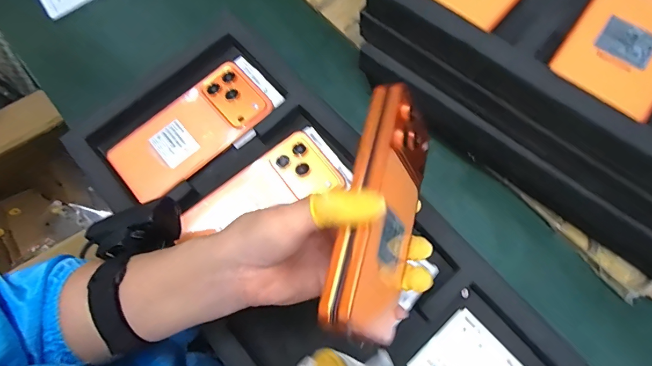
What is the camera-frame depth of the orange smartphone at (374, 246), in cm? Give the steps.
Edge pixels: (404, 84), (343, 332)
True size across the view ≈ 16.7 cm
Size in the image = √((404 − 343)² + (332 − 84)²) = 255 px
Focal length ≈ 400 px
Distance from the camera = focal length × true size / size in the image = 400 × 16.7 / 255 = 26.2 cm
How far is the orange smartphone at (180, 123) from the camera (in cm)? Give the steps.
Edge pixels: (124, 182), (255, 83)
True size across the view ≈ 16.5 cm
Size in the image = √((255 − 124)² + (182 − 83)²) = 164 px
Distance from the camera = focal length × true size / size in the image = 400 × 16.5 / 164 = 40.2 cm
